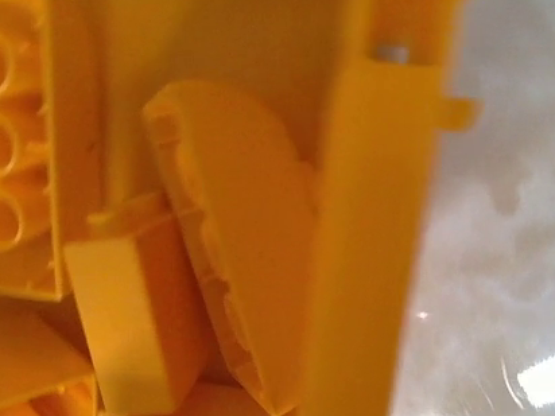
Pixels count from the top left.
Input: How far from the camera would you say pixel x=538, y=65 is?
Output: Looks like 0.11 meters.
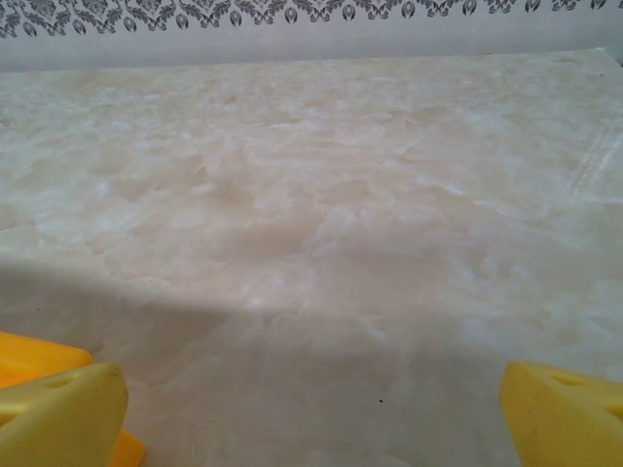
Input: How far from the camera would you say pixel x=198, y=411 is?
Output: Looks like 0.17 meters.
